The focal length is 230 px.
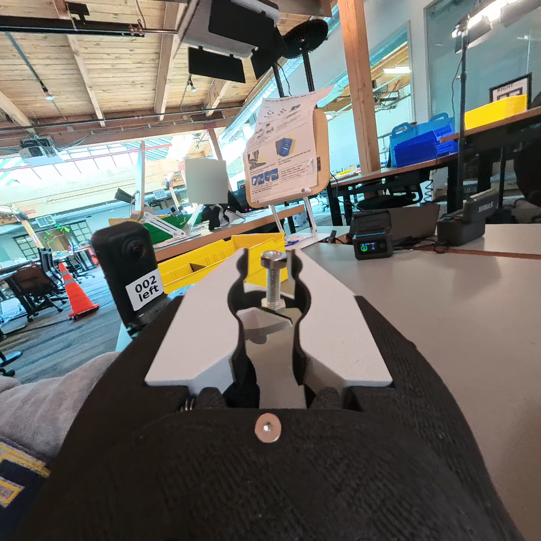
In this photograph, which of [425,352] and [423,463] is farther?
[425,352]

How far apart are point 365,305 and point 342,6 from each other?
360.8 cm

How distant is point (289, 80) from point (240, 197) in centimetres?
372.2

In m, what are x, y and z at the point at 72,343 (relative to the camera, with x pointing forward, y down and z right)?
(2.305, 0.740, -2.007)

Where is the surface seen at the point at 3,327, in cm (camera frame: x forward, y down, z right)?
(354.3, 88.6, -416.7)

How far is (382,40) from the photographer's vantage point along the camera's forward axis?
3242 mm

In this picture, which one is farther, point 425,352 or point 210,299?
point 425,352

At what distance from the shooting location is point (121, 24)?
8.592ft

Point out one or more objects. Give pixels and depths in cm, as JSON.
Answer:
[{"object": "nut", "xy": [273, 304], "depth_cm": 15.7}, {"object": "lit screen", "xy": [368, 247], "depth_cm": 47.9}, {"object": "stand", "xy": [284, 158], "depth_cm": 73.3}, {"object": "bolt shank", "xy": [273, 282], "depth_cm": 15.0}]

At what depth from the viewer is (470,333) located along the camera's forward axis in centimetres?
23.7

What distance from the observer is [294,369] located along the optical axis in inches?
3.11

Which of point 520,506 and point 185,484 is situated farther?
point 520,506

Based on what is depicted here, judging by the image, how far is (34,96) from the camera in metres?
3.749

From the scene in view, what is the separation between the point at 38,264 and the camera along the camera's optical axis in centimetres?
372.0

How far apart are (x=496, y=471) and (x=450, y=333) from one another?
132 millimetres

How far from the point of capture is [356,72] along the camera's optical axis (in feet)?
8.151

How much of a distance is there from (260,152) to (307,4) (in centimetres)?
281.9

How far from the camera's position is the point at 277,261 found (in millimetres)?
143
